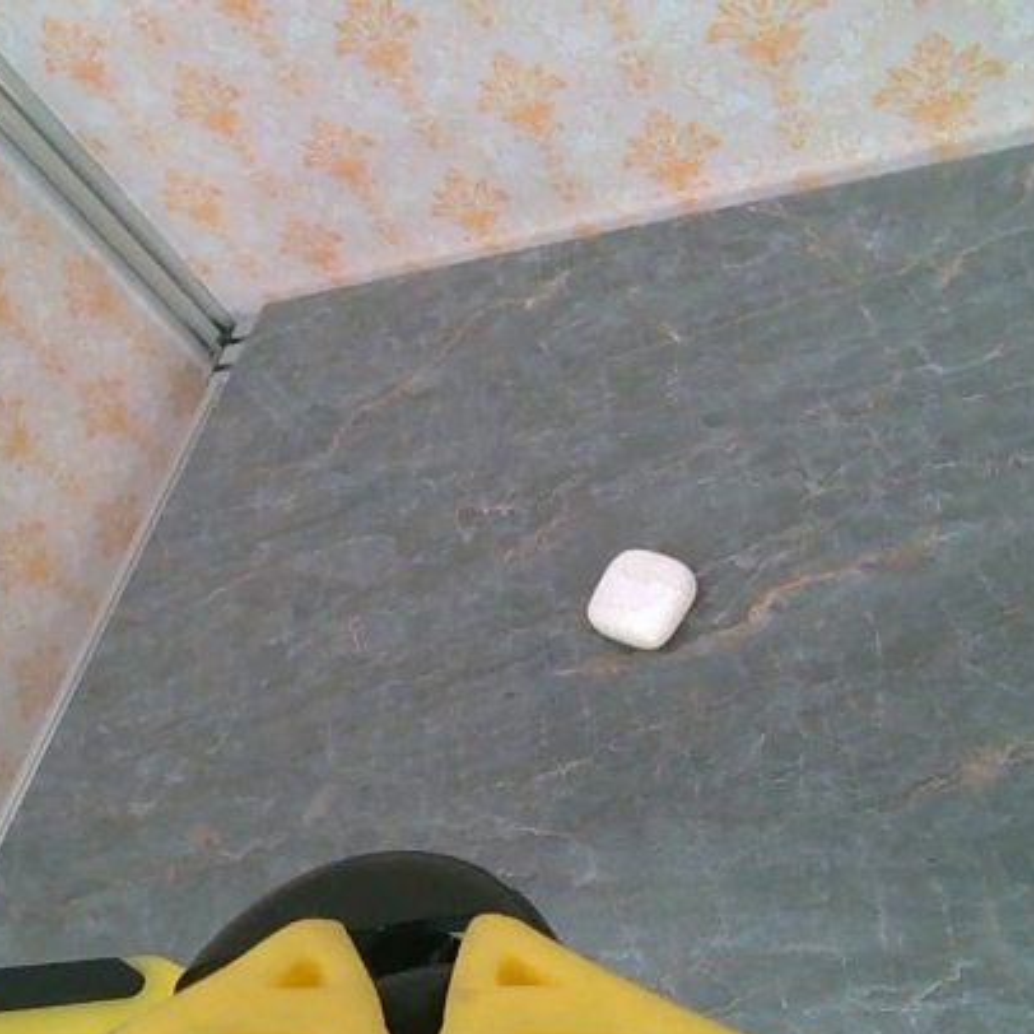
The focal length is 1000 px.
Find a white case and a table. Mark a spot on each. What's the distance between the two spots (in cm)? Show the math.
White case: pixel (643, 599), depth: about 45.9 cm
Table: pixel (923, 383), depth: about 46.3 cm
Difference across the image: about 16.7 cm
Depth difference = 46.3 - 45.9 = 0.4 cm
Distance = sqrt(difference across the image^2 + depth difference^2) = sqrt(16.7^2 + 0.4^2) = 16.7 cm
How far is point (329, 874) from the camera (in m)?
0.12
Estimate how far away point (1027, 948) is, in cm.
33.0
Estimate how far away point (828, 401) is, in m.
0.48
